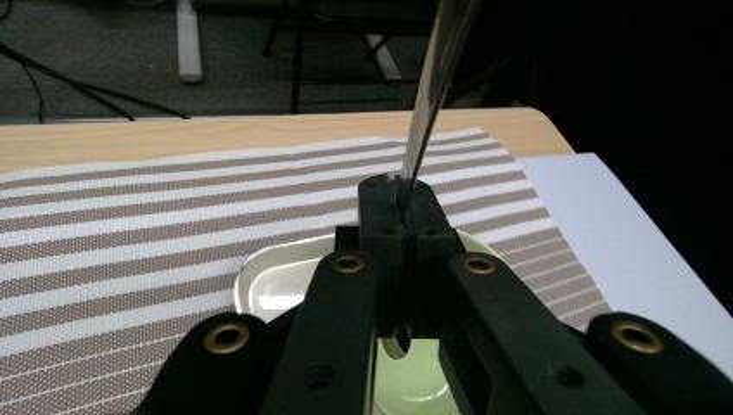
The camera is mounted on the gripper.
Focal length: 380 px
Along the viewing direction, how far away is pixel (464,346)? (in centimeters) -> 7.4
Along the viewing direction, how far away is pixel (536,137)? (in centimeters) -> 47.0
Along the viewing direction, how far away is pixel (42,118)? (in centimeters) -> 102.4
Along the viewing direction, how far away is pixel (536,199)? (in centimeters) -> 37.1
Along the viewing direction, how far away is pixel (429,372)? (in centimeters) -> 24.7
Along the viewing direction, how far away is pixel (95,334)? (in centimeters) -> 21.4
